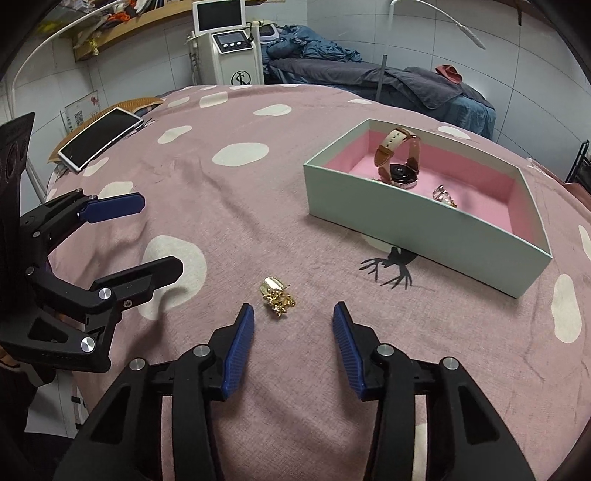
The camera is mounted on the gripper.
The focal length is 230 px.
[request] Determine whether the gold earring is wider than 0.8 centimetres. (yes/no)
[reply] yes
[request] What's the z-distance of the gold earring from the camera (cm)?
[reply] about 13.7 centimetres
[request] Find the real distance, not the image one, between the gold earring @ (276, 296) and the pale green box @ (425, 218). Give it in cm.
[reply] about 10.7 centimetres
